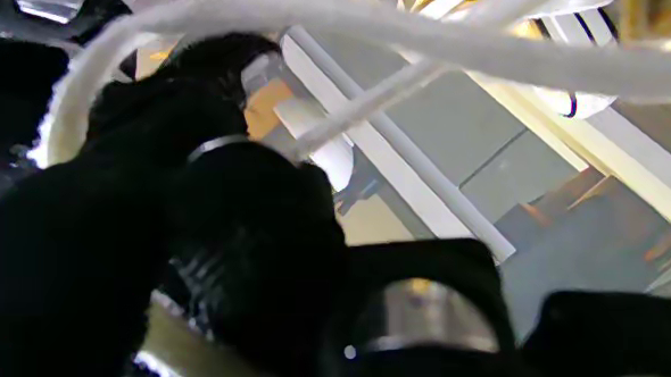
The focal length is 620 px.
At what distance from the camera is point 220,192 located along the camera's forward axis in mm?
81

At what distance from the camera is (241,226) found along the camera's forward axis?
3.11 inches

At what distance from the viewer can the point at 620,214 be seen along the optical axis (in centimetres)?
48.2

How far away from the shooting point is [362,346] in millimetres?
67

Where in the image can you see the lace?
(402, 36)

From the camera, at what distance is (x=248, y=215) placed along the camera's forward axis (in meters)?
0.080

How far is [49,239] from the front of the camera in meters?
0.069

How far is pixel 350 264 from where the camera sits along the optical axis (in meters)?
0.078
